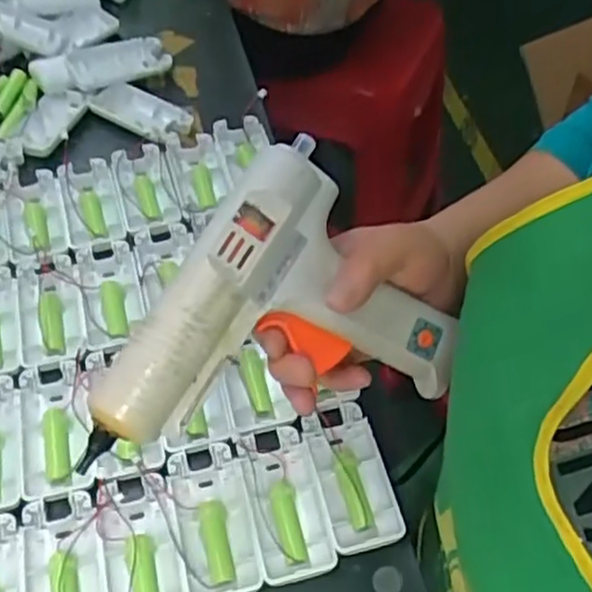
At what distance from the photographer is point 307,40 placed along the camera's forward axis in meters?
1.084

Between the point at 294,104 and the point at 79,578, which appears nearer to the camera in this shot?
the point at 79,578

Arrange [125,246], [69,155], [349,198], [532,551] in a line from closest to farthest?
[532,551], [125,246], [69,155], [349,198]

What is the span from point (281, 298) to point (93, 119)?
0.398 metres

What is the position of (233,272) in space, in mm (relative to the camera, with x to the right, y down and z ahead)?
(-32, -12, 370)

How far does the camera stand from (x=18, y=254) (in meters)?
0.577

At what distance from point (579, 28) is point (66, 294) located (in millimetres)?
611

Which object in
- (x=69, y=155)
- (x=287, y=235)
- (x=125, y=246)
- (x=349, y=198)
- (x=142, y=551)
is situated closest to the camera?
(x=287, y=235)

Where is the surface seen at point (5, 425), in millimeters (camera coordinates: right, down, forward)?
(-198, 88, 492)

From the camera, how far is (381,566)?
1.451 feet

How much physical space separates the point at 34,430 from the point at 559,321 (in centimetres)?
35.6

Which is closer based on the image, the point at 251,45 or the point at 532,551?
the point at 532,551

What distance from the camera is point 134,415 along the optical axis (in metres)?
0.346

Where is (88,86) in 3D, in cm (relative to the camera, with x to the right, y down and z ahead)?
(-20.4, -20.7, 70.8)

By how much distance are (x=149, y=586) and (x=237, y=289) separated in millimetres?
192

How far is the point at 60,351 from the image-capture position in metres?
0.520

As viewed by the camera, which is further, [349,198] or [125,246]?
[349,198]

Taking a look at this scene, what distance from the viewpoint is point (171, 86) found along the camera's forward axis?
0.729 metres

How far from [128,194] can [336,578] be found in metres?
0.354

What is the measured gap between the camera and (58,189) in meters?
0.623

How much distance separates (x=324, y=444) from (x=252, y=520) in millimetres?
71

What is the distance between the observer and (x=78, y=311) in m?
0.541

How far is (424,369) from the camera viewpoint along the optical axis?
417 millimetres
